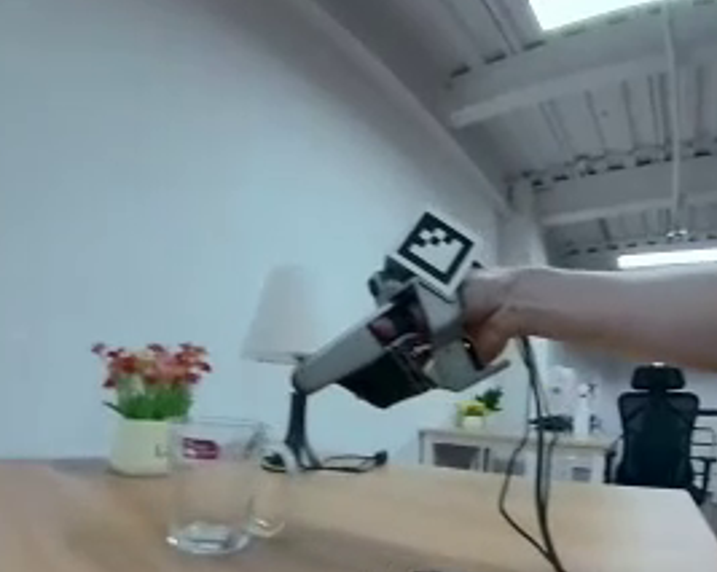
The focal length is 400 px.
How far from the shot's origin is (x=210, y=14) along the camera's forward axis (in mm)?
1244

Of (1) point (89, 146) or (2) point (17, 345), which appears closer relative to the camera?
(2) point (17, 345)

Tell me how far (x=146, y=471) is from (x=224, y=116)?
1.13m

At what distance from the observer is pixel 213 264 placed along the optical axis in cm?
115.2

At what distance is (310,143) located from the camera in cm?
150.8

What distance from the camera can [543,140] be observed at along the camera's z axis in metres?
2.63

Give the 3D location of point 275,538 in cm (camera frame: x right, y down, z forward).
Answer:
(-6.5, 19.2, 26.8)

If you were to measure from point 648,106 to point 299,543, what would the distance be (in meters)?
2.92

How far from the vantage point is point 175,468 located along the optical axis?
23.7 cm

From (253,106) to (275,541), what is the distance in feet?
4.50

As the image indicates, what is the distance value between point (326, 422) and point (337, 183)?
0.91 m

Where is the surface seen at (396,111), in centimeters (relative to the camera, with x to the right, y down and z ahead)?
(18.5, -87.2, 199.0)

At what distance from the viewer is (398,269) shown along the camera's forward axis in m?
0.34

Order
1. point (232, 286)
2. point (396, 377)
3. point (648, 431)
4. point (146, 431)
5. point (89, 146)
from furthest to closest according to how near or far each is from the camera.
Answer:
point (648, 431) → point (232, 286) → point (89, 146) → point (146, 431) → point (396, 377)

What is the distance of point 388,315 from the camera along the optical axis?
347mm

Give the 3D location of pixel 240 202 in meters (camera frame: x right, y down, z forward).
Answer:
(-0.364, -0.265, 1.247)

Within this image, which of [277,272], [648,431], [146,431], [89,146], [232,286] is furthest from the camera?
[648,431]

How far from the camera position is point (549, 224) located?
122.69 inches

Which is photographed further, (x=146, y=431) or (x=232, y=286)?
(x=232, y=286)

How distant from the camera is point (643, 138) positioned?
2.40m

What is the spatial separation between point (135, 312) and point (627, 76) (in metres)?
2.28

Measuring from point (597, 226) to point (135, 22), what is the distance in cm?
363.2

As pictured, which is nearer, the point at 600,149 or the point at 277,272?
the point at 277,272
